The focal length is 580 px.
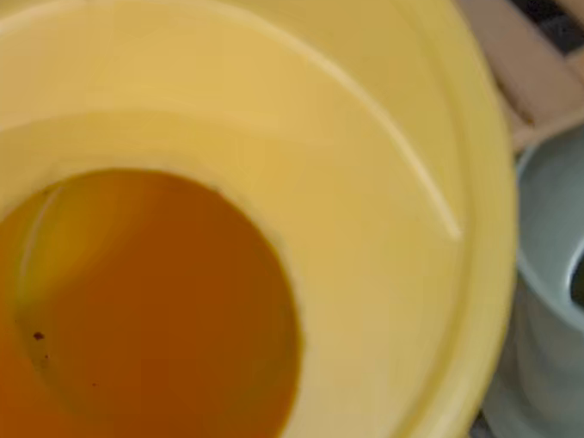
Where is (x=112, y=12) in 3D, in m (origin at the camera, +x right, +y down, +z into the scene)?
(-0.022, -0.024, 0.069)

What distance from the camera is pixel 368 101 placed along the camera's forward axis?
0.075 meters

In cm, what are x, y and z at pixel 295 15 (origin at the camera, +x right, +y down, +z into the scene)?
(-0.1, -2.3, 7.3)

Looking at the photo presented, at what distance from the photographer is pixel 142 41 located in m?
0.071

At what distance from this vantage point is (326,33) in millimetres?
74

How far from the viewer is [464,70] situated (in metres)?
0.075

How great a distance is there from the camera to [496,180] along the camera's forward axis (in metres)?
0.075

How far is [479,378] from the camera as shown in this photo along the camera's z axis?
0.236 feet

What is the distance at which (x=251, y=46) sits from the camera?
73 mm

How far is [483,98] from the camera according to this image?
0.076m

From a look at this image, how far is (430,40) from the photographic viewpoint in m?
0.074

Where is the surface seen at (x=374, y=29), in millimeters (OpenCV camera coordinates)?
(8, -20, 74)
